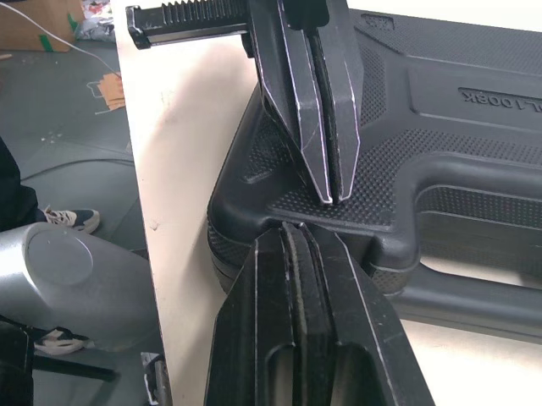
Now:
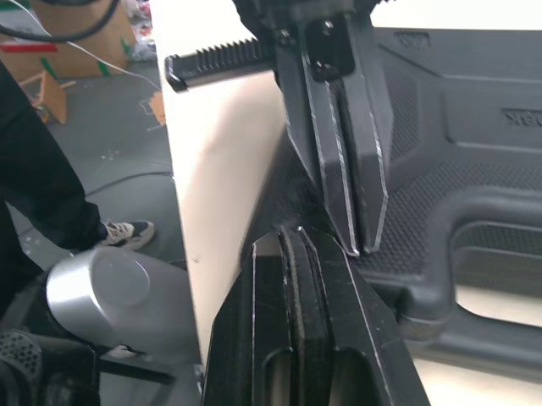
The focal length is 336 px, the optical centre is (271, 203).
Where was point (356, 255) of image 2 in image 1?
[330, 202]
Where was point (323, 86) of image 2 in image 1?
[299, 34]
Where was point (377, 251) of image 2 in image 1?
[349, 201]
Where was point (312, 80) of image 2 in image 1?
[287, 27]
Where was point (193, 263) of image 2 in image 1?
[151, 231]
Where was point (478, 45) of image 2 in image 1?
[437, 32]
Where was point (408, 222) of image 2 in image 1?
[377, 178]
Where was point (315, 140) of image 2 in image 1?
[292, 87]
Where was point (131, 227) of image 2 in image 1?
[74, 215]
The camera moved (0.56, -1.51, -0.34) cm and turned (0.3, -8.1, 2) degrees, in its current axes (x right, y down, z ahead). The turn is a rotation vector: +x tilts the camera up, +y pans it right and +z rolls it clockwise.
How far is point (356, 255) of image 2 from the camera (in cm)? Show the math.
In image 1: (330, 202)
Lens distortion: small
Without the rotation = (330, 202) rotated by (-0.3, 8.1, -2) degrees = (381, 201)
Shift in y = 201 - 255 = -54 px
Pixels from centre = 201 - 203 = -2 px
Depth = (focal length × move down - pixels from centre × move ahead) / shift = (336 × (-1.51) - (-2) × (-0.34)) / (-54) = (-507.36 - 0.68) / (-54) = -508.04 / (-54) = 9.4 cm
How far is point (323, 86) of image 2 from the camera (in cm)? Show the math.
In image 1: (299, 34)
Lens distortion: small
Without the rotation = (299, 34) rotated by (-0.3, 8.1, -2) degrees = (342, 31)
Shift in y = 31 - 86 = -55 px
Pixels from centre = 31 - 203 = -172 px
Depth = (focal length × move down - pixels from centre × move ahead) / shift = (336 × (-1.51) - (-172) × (-0.34)) / (-55) = (-507.36 - 58.48) / (-55) = -565.84 / (-55) = 10.3 cm
